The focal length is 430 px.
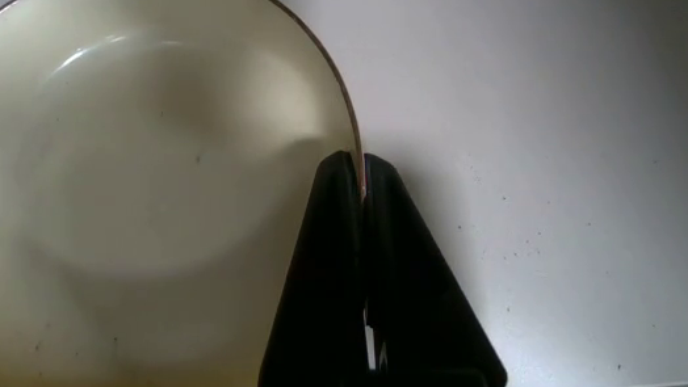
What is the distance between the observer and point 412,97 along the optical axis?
0.541 feet

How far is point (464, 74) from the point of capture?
0.166 metres

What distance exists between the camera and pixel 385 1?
6.59 inches

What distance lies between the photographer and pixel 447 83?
166 millimetres

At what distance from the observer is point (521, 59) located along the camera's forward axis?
16.9cm

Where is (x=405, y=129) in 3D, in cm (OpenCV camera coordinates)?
(2.3, -2.5, 16.4)

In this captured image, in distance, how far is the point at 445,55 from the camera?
166 mm

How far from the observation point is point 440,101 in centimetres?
16.5

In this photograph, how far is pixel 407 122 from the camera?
16.4cm

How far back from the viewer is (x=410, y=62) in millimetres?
166

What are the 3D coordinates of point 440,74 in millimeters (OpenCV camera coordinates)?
(37, -46, 166)

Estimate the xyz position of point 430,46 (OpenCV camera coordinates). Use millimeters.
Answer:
(33, -57, 167)
